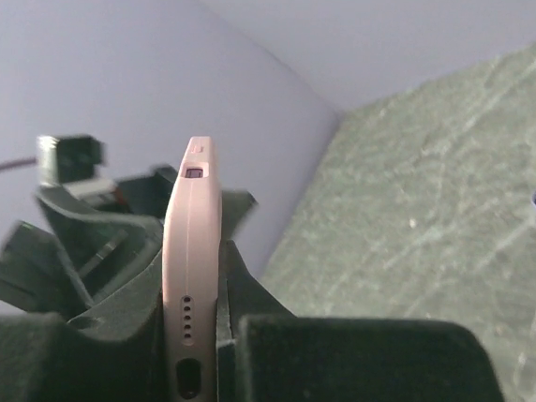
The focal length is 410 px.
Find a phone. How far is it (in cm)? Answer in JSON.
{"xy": [191, 225], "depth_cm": 9.5}
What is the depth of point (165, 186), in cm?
37.0
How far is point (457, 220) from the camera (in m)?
0.461
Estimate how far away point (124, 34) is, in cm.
78.0
